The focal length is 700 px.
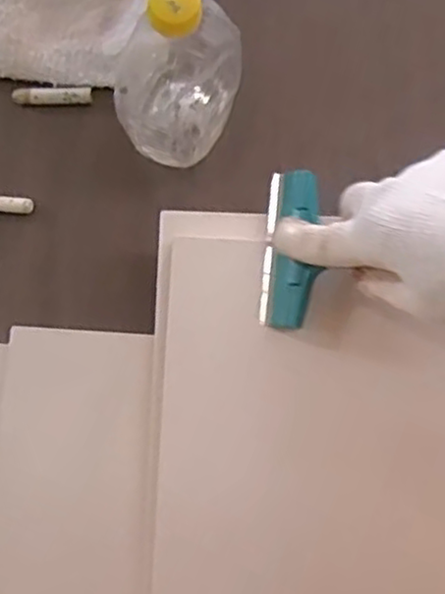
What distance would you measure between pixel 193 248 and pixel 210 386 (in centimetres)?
9.0

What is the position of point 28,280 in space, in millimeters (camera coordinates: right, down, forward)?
(-150, -13, 548)

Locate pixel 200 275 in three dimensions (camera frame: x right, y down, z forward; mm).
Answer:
(-14, -14, 456)

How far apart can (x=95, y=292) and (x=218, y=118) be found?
6.46 inches

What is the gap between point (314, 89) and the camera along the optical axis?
590 mm

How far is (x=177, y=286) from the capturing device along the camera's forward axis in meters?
0.457

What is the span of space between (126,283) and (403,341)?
0.708ft

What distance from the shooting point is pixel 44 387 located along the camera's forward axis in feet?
1.659

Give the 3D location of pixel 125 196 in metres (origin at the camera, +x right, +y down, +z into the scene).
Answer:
(-0.078, -0.081, 0.563)

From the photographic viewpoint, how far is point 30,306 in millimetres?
543

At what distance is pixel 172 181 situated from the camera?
0.569m

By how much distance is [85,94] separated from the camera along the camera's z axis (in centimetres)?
56.9

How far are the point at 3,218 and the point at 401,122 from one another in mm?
338

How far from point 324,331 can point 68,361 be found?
181 millimetres

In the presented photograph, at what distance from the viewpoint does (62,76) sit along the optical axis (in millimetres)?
569

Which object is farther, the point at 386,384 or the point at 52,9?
the point at 52,9

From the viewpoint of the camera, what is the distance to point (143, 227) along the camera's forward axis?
558mm

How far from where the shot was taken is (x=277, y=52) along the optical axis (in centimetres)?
58.3

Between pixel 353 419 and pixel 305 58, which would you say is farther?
pixel 305 58

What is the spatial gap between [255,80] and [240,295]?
0.221 metres

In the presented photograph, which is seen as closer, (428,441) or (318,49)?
(428,441)
